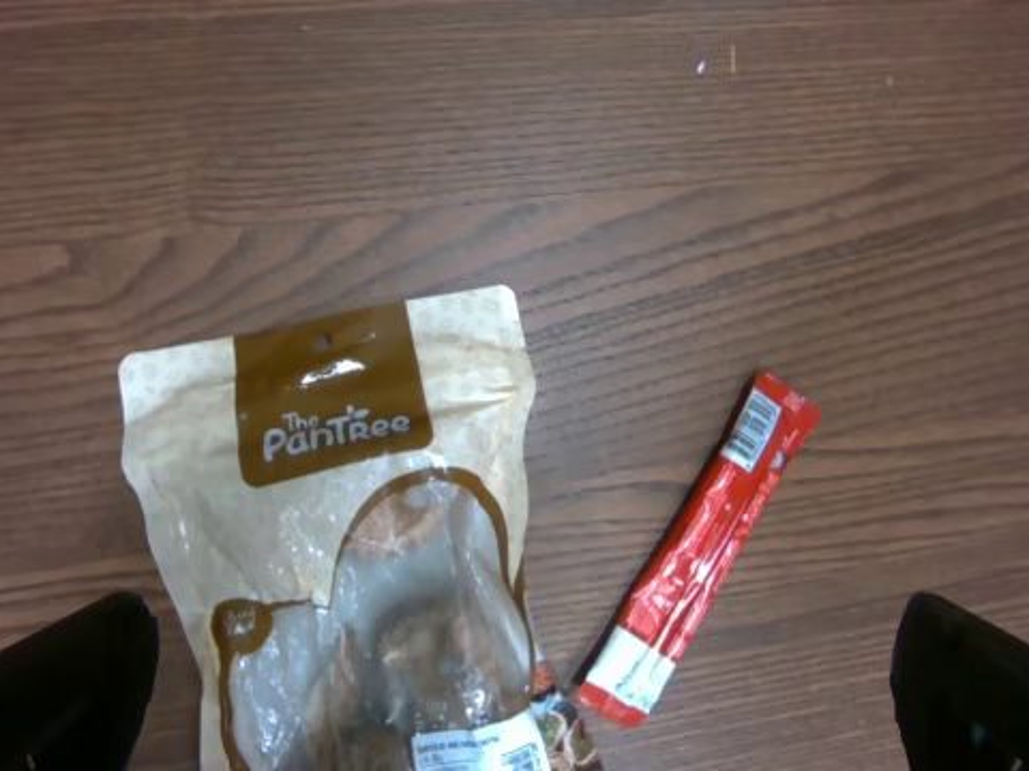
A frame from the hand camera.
The red stick sachet measures three centimetres across.
The overall length of the red stick sachet works out to sixteen centimetres.
The red stick sachet has a depth from the camera of twenty-nine centimetres.
